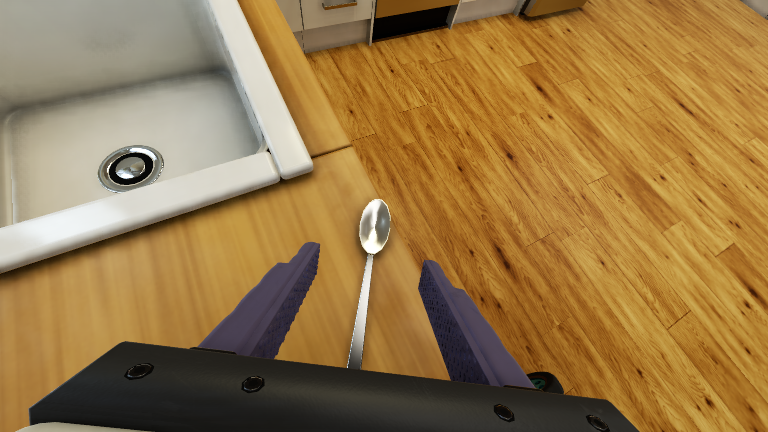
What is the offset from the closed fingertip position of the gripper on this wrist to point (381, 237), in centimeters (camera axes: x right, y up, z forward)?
(0.8, 1.7, 6.4)

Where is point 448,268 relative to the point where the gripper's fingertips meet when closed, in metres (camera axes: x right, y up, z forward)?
(0.296, -0.195, 1.021)

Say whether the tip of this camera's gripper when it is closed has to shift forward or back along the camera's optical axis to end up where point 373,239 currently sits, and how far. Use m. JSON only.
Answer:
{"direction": "forward", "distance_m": 0.063}

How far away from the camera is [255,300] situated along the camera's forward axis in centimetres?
11.3

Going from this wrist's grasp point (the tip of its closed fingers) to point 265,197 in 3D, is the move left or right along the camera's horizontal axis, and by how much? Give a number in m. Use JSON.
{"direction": "left", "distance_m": 0.107}

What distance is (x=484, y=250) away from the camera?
1284 mm

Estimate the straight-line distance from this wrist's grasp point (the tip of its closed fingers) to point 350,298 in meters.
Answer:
0.058

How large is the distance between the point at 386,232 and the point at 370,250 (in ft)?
0.080

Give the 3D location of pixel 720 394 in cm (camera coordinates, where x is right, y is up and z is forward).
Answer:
(141.6, -75.1, 116.4)

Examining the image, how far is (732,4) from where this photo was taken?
2.695 meters

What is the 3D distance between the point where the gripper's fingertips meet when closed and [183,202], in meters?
0.179

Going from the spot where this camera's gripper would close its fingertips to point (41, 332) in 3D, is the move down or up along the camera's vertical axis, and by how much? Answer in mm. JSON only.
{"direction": "down", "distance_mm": 50}

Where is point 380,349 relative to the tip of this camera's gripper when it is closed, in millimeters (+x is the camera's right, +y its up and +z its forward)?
(7, -75, 28)

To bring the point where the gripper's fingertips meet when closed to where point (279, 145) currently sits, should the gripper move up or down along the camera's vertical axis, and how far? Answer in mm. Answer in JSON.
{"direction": "up", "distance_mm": 109}

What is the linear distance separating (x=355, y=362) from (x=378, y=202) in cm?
14.5

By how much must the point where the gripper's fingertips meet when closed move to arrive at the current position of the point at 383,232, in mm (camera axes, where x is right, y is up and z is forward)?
(10, 21, 66)

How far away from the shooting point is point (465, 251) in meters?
1.269

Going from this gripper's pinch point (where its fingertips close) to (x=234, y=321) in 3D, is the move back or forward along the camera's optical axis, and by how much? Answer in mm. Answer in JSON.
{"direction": "back", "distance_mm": 107}

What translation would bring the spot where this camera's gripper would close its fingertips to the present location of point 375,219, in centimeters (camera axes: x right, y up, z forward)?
(0.2, 3.4, 7.2)
